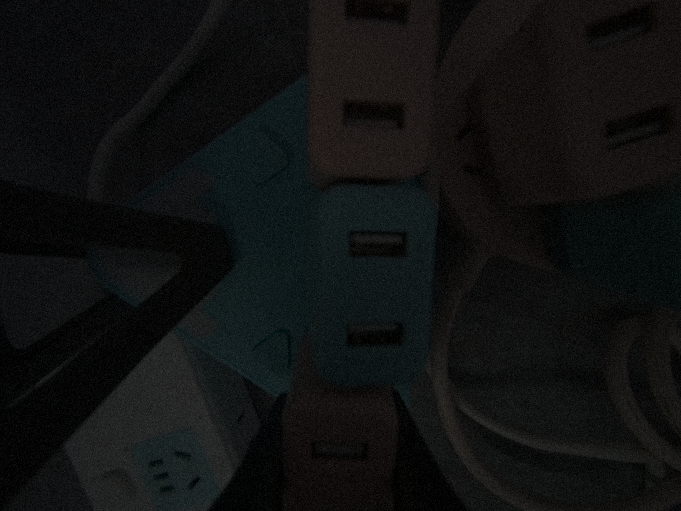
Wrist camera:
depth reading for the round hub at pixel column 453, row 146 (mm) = 106
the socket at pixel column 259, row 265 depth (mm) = 101
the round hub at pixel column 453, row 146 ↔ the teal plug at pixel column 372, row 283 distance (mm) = 71
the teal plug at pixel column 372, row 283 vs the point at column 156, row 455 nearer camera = teal plug at pixel column 372, row 283
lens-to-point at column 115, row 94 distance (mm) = 137
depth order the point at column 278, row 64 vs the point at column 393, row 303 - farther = point at column 278, row 64
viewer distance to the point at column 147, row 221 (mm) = 77
